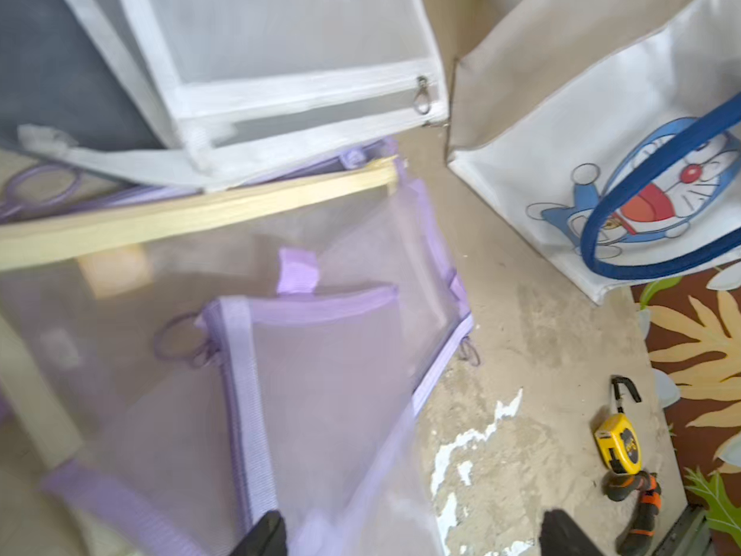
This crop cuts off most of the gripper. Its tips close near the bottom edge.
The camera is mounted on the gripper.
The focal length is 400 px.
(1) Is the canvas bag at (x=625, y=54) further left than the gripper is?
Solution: no
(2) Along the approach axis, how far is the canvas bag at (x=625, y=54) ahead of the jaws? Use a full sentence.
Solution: The fingertips would draw level with the canvas bag at (x=625, y=54) after a forward move of 259 millimetres.
